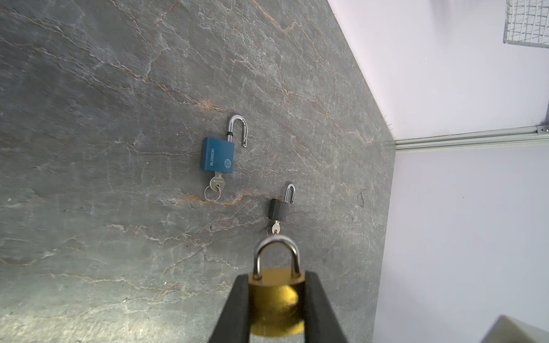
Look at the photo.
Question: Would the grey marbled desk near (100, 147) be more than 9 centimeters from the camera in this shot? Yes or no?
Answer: yes

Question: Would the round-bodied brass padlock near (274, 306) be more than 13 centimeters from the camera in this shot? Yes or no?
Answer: no

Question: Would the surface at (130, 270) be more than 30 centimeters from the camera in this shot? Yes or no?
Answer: no

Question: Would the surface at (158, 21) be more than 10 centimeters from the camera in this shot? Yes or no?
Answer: yes

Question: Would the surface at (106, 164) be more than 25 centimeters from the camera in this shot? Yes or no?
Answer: no

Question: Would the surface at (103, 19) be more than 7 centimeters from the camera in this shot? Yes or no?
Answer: yes

